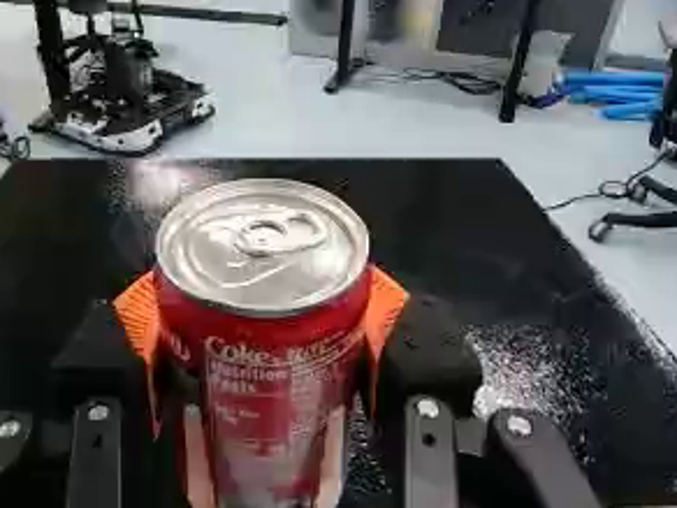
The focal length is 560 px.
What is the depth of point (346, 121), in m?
2.61
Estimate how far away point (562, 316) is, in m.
0.35
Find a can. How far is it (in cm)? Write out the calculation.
Location: (265, 258)
Opposite edges: (175, 360), (358, 360)
Size in pixels = 358 − 175 = 183 px
True size ≈ 4.6 cm
Depth = focal length × true size ÷ size in pixels = 560 × 4.6 ÷ 183 = 14.1 cm
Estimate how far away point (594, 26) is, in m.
2.85
